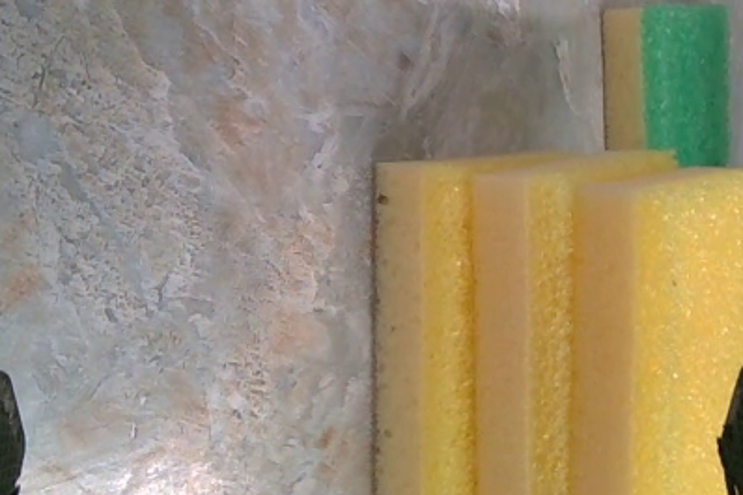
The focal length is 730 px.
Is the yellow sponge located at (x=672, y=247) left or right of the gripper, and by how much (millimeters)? right by 63 mm
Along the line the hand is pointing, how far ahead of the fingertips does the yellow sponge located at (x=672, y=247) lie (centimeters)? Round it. 6 cm
